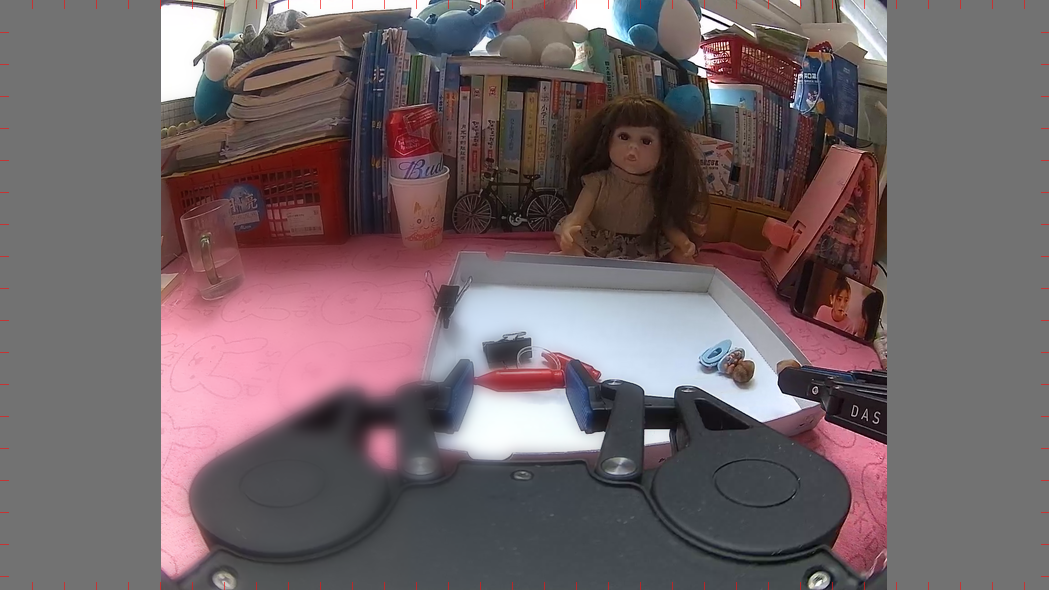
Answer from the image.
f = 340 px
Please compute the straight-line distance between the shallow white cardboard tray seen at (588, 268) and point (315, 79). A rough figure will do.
My estimate is 421 millimetres.
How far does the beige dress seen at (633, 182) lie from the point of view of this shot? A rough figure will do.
Depth: 397 millimetres.
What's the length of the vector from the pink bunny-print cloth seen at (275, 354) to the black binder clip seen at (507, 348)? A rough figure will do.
Around 194 millimetres, point to point.
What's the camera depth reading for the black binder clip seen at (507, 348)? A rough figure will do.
It's 238 millimetres away.
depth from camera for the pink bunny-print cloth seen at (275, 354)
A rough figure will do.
220 millimetres from the camera.
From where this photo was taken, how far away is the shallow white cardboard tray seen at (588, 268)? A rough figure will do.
It's 349 millimetres away.
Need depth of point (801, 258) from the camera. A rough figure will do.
About 342 millimetres from the camera.
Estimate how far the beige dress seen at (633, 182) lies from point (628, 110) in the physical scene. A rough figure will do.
That's roughly 91 millimetres.
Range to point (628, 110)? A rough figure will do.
Its depth is about 348 millimetres.
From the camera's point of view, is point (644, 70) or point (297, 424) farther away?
It would be point (644, 70).
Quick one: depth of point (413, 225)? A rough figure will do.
About 402 millimetres.
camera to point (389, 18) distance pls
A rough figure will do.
Somewhere near 342 millimetres.
